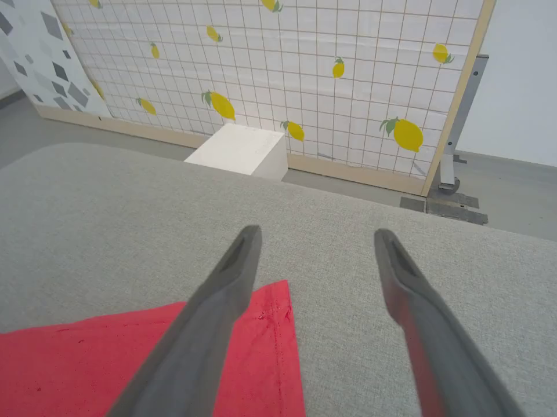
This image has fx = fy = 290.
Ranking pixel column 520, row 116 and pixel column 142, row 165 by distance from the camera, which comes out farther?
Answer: pixel column 520, row 116
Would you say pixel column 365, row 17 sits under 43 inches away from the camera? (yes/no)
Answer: yes
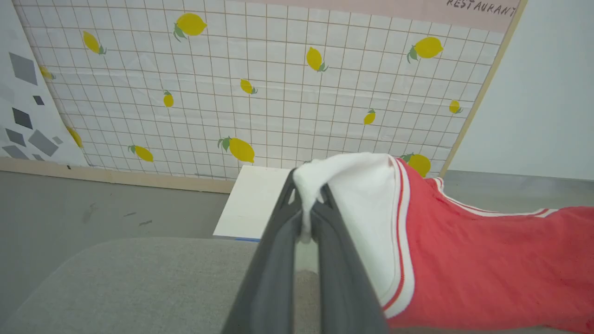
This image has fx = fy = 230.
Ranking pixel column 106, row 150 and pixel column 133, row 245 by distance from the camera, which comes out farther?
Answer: pixel column 106, row 150
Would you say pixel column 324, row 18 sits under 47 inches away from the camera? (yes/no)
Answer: yes
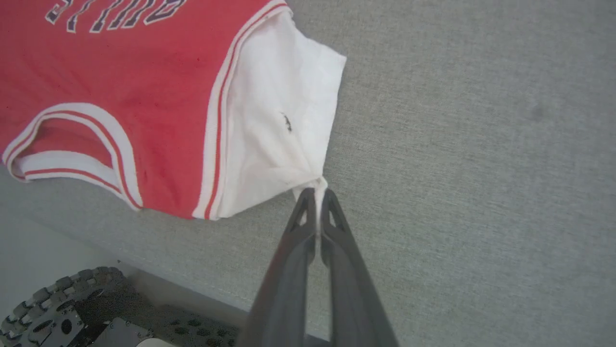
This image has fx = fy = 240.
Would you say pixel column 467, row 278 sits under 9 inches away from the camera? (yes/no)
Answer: yes
